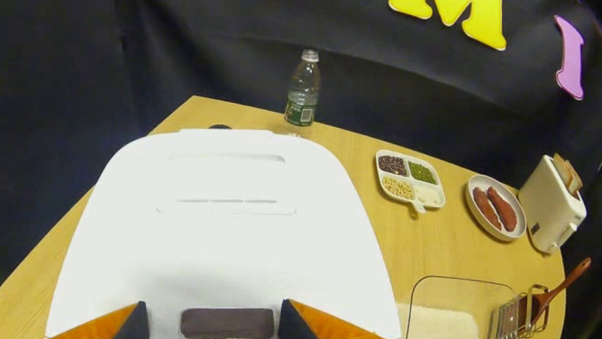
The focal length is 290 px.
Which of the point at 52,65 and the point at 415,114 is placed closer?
the point at 52,65

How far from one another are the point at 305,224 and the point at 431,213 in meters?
0.371

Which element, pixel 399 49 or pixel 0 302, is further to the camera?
pixel 399 49

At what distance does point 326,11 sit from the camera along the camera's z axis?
57.7cm

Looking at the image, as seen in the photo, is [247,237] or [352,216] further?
[352,216]

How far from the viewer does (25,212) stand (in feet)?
1.538

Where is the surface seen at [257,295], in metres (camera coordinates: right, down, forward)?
(-0.023, 0.087, 0.159)

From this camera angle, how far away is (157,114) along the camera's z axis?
0.768m

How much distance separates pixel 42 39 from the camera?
0.380 m

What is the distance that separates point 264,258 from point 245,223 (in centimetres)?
3.5

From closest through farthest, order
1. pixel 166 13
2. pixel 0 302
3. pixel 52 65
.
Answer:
pixel 0 302
pixel 52 65
pixel 166 13

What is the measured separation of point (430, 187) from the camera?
533mm

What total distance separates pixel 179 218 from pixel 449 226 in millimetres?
467

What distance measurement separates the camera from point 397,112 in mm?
711

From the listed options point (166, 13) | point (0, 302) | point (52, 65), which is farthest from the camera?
point (166, 13)

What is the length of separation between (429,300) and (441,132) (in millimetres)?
542

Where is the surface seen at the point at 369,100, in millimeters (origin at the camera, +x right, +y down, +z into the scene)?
(180, -195, 701)

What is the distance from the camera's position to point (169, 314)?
13.5 cm

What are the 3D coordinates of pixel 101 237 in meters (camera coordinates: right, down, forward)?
(-0.137, 0.055, 0.160)

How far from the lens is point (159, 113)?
0.768m

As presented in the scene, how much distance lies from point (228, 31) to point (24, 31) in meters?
0.489

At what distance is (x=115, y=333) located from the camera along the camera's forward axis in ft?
0.289

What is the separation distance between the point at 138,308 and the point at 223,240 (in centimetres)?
8.1
